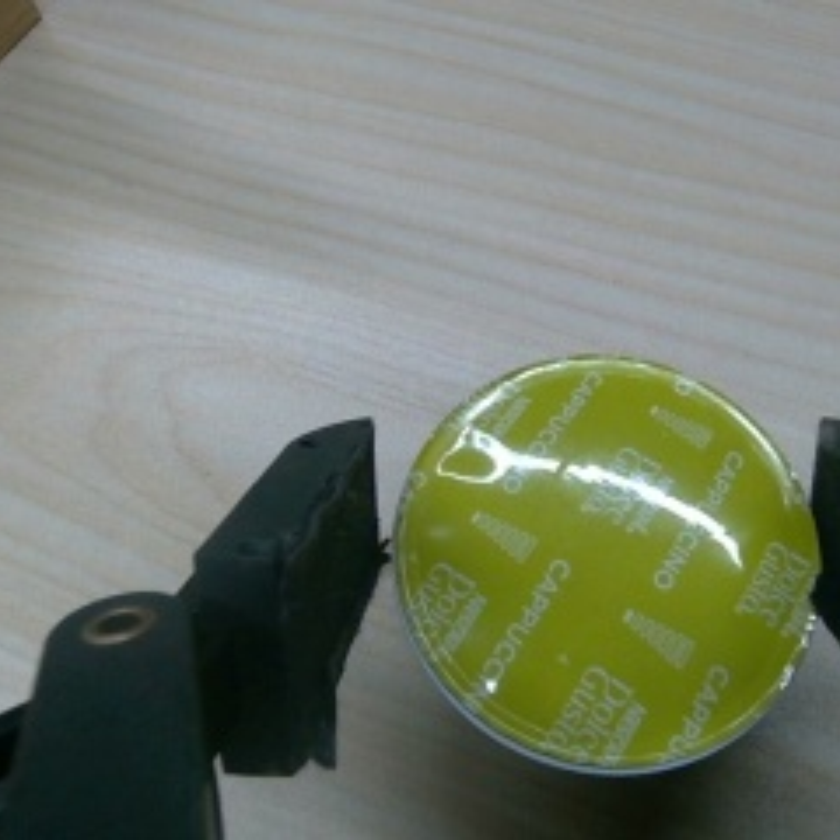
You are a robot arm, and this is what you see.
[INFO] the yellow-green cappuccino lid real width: 4.5 cm
